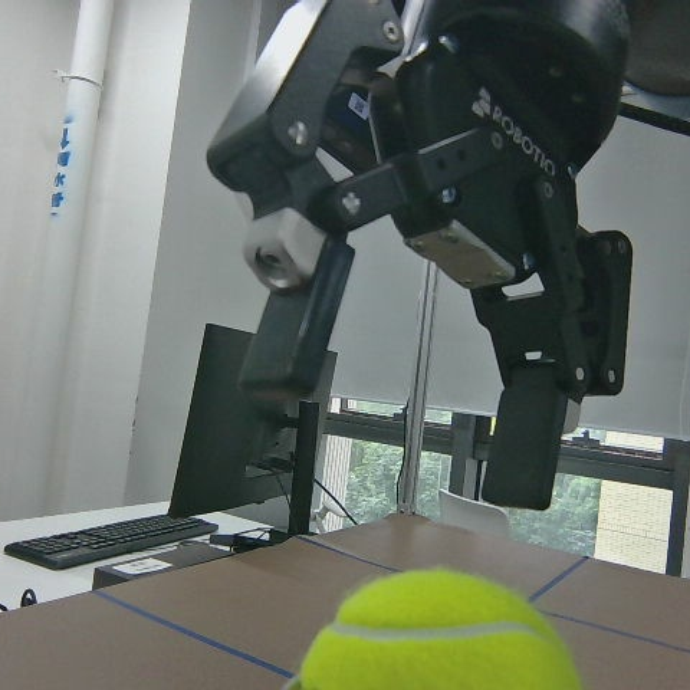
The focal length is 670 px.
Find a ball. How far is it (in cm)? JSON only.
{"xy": [417, 628], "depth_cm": 13.8}
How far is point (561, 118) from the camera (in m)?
0.209
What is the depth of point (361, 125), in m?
0.215
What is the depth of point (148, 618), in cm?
72.8
